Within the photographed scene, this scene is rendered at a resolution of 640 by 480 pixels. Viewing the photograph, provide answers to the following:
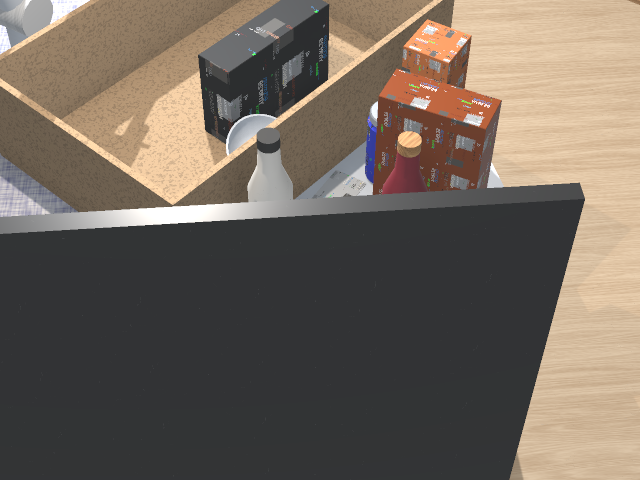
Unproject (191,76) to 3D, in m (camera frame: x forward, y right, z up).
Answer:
(1.818, -0.211, 0.268)

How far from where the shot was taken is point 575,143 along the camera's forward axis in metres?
2.857

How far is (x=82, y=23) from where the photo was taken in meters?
1.676

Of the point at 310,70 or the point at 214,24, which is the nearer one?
the point at 310,70

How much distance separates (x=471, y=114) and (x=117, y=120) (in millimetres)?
609

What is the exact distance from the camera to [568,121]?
2.912 meters

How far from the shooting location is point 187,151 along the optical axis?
1.702m

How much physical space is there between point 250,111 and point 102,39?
0.264m

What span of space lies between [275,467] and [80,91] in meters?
0.754

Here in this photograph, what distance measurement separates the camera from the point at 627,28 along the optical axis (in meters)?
3.171

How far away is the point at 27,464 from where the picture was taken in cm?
123.4

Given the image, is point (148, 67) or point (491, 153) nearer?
point (491, 153)

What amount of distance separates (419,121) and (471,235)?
1.516 ft

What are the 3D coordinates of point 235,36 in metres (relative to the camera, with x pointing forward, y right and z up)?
(1.646, -0.125, 0.302)

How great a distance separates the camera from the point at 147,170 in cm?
167.4

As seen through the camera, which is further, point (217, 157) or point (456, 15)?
point (456, 15)

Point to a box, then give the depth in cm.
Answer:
[265, 64], 165.2 cm

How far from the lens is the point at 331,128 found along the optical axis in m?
1.618
